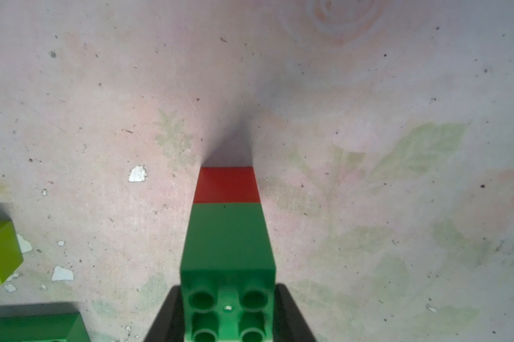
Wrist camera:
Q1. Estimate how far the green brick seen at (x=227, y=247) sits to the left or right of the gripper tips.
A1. 0.1 cm to the right

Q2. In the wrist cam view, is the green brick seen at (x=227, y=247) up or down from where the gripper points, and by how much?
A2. 1.7 cm up

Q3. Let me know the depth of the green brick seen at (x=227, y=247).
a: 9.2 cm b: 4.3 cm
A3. a

